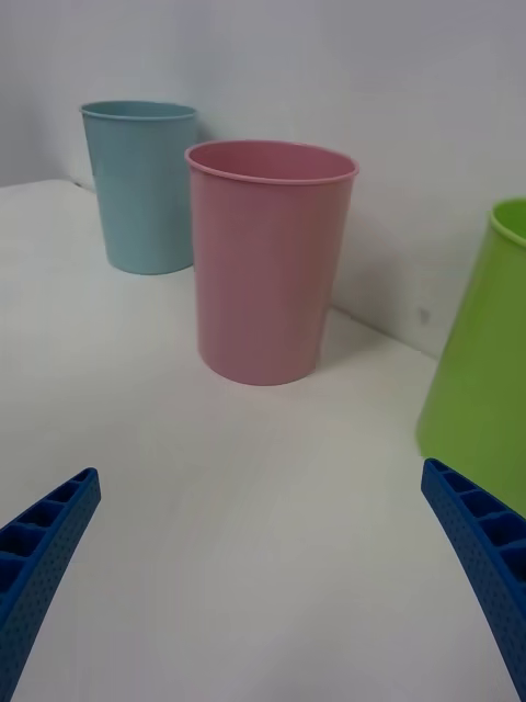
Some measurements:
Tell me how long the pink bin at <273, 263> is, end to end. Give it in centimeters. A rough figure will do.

27

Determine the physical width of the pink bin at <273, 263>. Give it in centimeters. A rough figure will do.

14

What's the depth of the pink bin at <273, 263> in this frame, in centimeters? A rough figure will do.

39

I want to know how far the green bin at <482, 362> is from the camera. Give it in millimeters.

312

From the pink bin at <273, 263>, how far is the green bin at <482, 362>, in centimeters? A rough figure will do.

19

